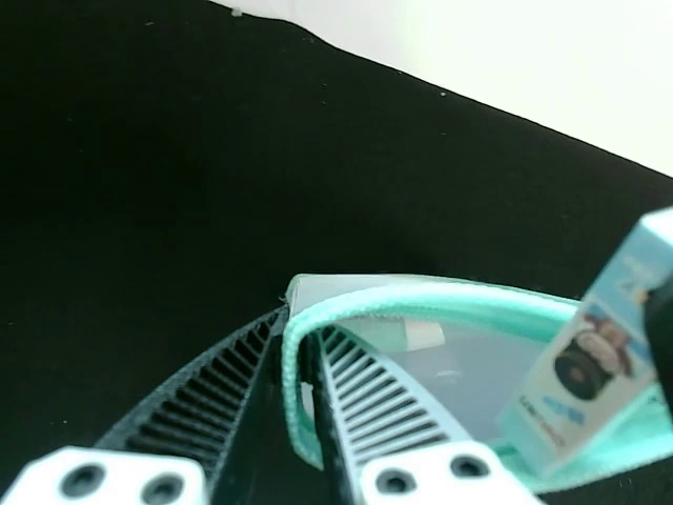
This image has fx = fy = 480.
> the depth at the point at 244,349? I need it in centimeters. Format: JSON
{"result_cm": 12.4}
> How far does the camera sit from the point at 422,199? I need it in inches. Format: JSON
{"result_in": 12.5}
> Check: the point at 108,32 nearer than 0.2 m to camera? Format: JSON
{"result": false}
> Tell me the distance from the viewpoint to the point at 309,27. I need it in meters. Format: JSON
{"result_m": 0.328}
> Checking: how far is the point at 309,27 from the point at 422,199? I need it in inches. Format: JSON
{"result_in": 5.5}
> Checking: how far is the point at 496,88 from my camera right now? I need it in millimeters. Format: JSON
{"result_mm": 345}
